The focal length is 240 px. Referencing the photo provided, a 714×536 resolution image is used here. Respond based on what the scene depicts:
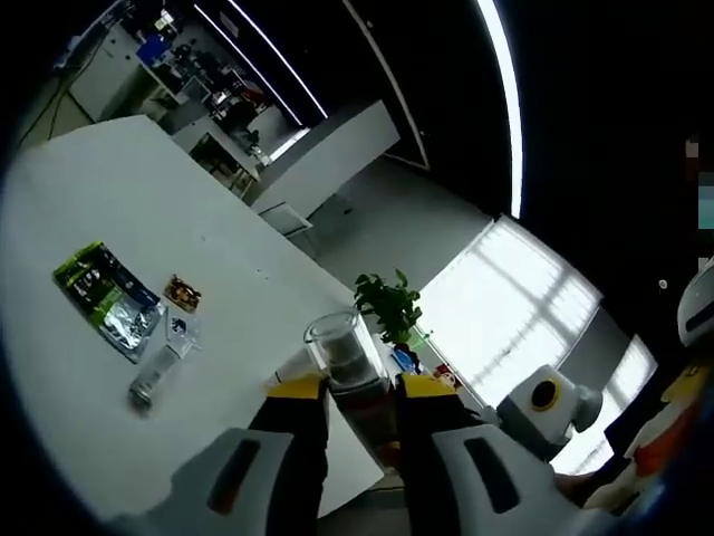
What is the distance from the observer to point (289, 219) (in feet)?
4.494

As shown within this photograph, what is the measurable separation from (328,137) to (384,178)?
1.419 m

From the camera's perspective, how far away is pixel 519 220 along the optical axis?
2.491m

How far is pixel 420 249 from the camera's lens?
293.3 cm

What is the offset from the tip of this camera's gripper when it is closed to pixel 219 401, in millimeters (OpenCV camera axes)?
(-182, 123, 104)

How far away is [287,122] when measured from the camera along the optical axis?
4782 millimetres

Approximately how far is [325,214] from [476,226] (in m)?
2.424

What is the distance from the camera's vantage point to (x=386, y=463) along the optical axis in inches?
3.76

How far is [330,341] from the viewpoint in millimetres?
97

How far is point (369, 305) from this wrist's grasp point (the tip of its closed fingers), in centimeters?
99.1

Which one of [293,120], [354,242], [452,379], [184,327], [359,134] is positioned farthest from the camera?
[293,120]

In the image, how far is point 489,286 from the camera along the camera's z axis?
2396 millimetres

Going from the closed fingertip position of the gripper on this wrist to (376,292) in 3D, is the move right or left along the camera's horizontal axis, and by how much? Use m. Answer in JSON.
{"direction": "right", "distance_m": 0.075}

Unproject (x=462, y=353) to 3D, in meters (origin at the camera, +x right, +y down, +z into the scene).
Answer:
(1.074, 0.910, 2.226)

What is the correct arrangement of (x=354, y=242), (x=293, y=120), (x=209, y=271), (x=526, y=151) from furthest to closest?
(x=293, y=120) > (x=354, y=242) > (x=526, y=151) > (x=209, y=271)

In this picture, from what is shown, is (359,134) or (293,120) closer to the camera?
(359,134)

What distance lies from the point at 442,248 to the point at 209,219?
2.671m

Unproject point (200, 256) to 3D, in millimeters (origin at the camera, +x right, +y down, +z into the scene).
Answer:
(-352, -25, 427)

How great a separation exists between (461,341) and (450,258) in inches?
39.21

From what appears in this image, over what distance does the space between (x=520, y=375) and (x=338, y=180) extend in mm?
3283

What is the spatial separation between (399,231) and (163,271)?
9.966ft

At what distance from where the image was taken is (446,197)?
311.2 centimetres

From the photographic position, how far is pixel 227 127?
2.725m

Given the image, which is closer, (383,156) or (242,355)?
(242,355)

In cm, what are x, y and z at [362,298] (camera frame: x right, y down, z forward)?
(0.3, 14.9, 113.4)

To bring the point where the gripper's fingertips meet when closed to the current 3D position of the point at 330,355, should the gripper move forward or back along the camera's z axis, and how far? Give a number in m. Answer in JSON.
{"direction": "back", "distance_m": 0.028}

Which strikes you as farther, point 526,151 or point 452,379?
point 526,151
